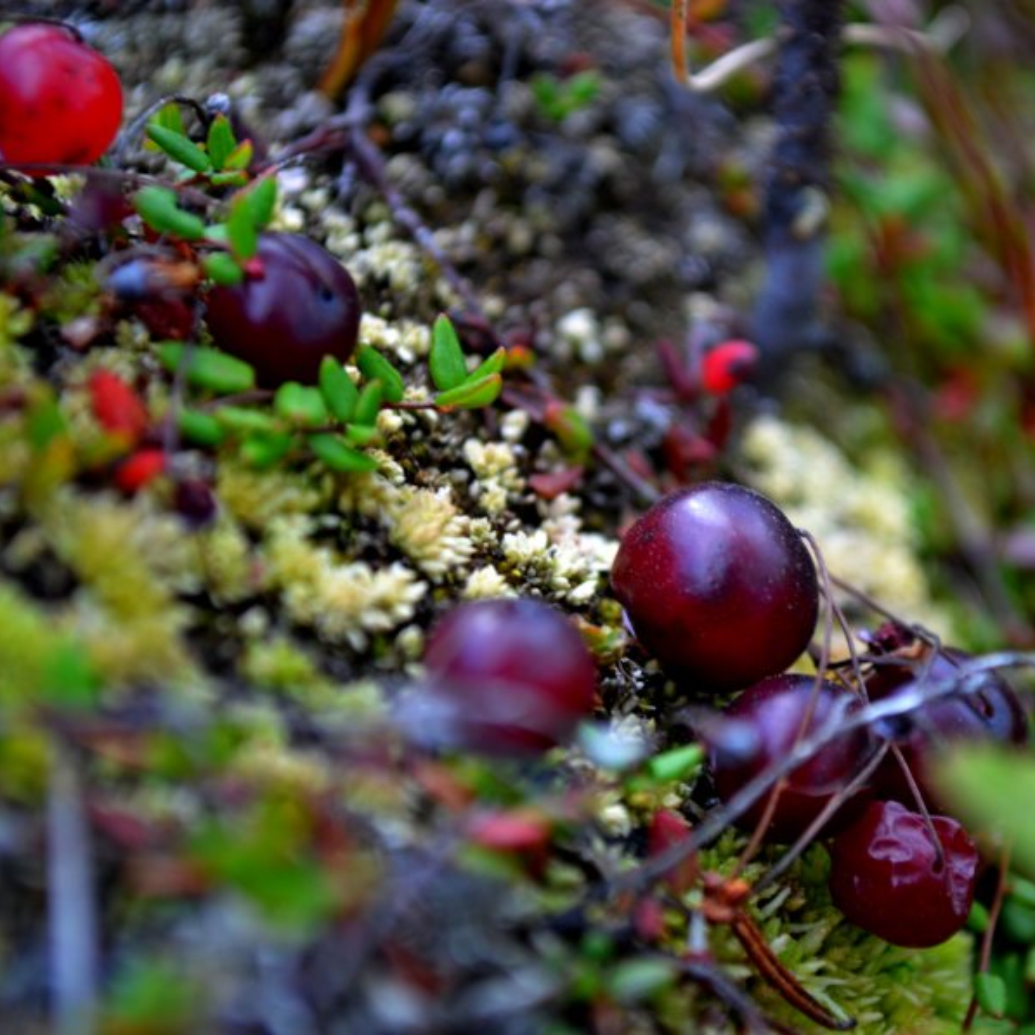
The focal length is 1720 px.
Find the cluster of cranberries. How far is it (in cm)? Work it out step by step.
Position in the image: (748, 635)
Edges: (657, 503), (966, 916)
Size in pixels = √((966 - 657)² + (916 - 503)²) = 516 px
True size ≈ 3.2 cm
Distance from the camera = focal length × true size / size in pixels = 1720 × 3.2 / 516 = 10.7 cm
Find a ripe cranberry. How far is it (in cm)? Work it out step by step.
Position in the image: (718, 585)
Edges: (649, 510), (787, 664)
Size in pixels = √((787 - 649)² + (664 - 510)²) = 207 px
True size ≈ 1.3 cm
Distance from the camera = focal length × true size / size in pixels = 1720 × 1.3 / 207 = 10.8 cm
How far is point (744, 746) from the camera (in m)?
0.100
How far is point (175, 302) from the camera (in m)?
0.104
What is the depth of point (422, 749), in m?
0.092
